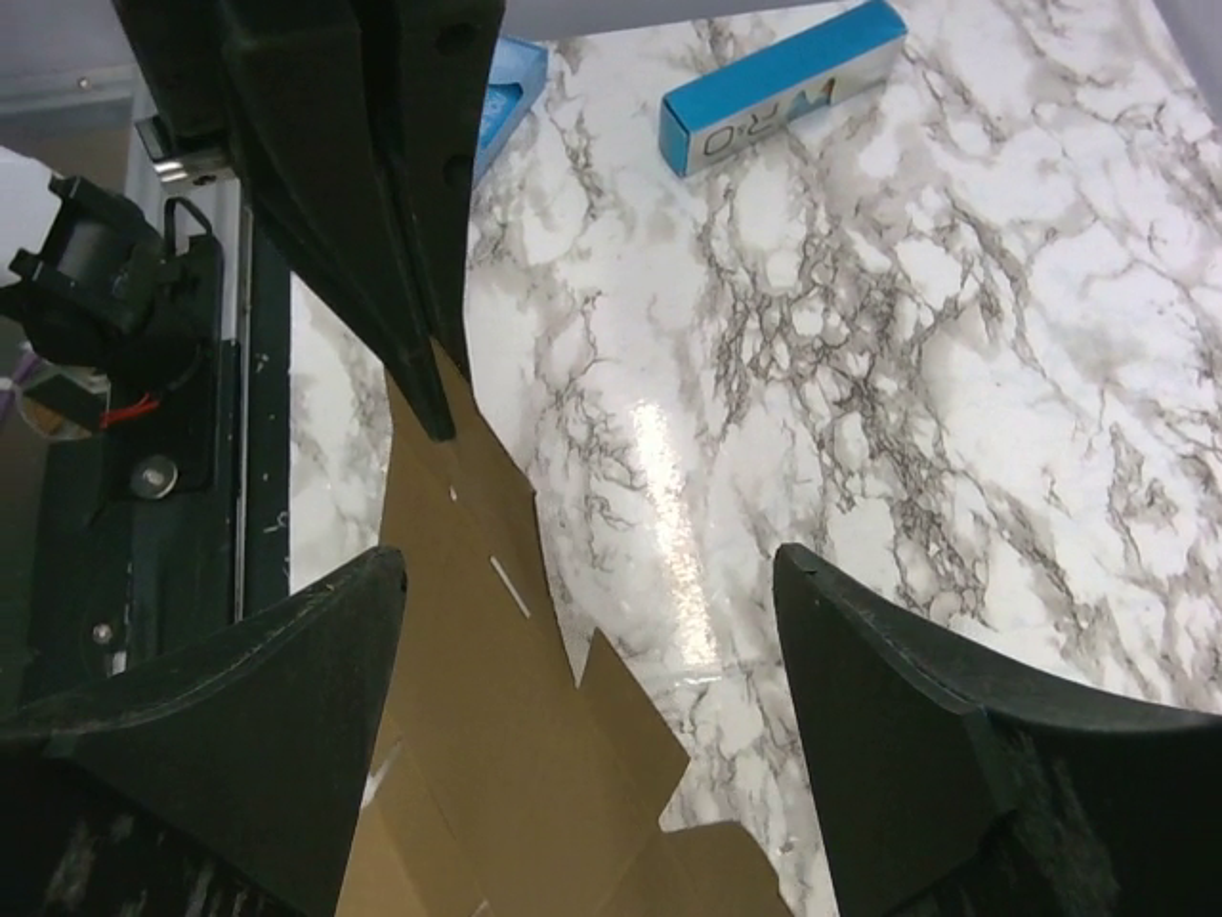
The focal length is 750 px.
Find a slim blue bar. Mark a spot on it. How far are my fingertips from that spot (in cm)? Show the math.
Where the fingertips would meet: pixel (585, 562), depth ≈ 14.9 cm
Slim blue bar: pixel (783, 86), depth ≈ 52.5 cm
Forward = object depth − fingertip depth = 52.5 − 14.9 = 37.6 cm
Right of the fingertips ≈ 12.4 cm
Down from the fingertips ≈ -28.5 cm
Distance = √(forward² + right² + down²) = √(37.6² + 12.4² + (-28.5)²) = 48.8 cm
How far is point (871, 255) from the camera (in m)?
0.53
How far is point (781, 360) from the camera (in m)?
0.51
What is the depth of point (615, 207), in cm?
55.5
